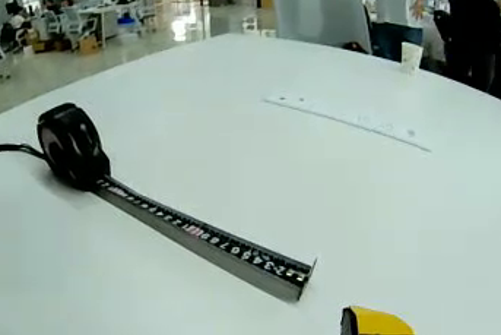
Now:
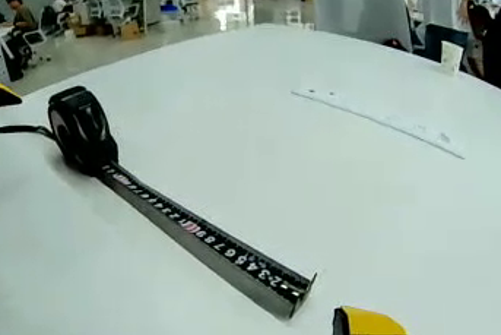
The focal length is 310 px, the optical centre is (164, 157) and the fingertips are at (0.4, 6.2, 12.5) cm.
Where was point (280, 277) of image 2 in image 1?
[284, 266]
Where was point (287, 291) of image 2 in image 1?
[292, 278]
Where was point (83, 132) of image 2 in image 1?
[78, 148]
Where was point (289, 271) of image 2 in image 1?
[292, 260]
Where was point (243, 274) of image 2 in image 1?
[249, 267]
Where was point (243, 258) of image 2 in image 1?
[247, 253]
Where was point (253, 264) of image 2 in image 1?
[258, 257]
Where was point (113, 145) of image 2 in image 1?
[105, 160]
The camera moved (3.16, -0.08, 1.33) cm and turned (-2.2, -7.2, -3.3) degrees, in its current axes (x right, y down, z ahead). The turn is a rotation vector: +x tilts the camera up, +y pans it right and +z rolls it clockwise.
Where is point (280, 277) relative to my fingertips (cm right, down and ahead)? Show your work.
Same point in image 1: (284, 266)
Lens distortion: significant, but it mostly cancels in the depth
Without the rotation = (284, 266) rotated by (2.2, 7.2, 3.3) degrees = (323, 267)
Shift in x = 323 - 280 = 43 px
Pixels from centre = 323 - 164 = 159 px
Depth = (focal length * move right - pixels from centre * move ahead) / shift = (310 * 3.16 - 159 * 1.33) / 43 = (979.6 - 211.47) / 43 = 768.13 / 43 = 17.9 cm
Right of the camera ≈ 7.5 cm
Down from the camera ≈ 7.7 cm
From the fingertips = (right, down, depth) - fingertips = (7.5, 7.7, 17.9) - (0.4, 6.2, 12.5) = (7.1, 1.5, 5.4) cm
Between the fingers? no
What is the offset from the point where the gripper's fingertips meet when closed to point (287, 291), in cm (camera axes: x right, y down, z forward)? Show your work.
Same point in image 1: (292, 278)
Lens distortion: significant, but it mostly cancels in the depth
Without the rotation = (292, 278) rotated by (2.2, 7.2, 3.3) degrees = (331, 280)
Shift in x = 331 - 287 = 44 px
Pixels from centre = 331 - 164 = 167 px
Depth = (focal length * move right - pixels from centre * move ahead) / shift = (310 * 3.16 - 167 * 1.33) / 44 = (979.6 - 222.11) / 44 = 757.49 / 44 = 17.2 cm
Right of the camera ≈ 7.7 cm
Down from the camera ≈ 8.5 cm
From the fingertips = (right, down, depth) - fingertips = (7.7, 8.5, 17.2) - (0.4, 6.2, 12.5) = (7.3, 2.3, 4.7) cm
Between the fingers? no
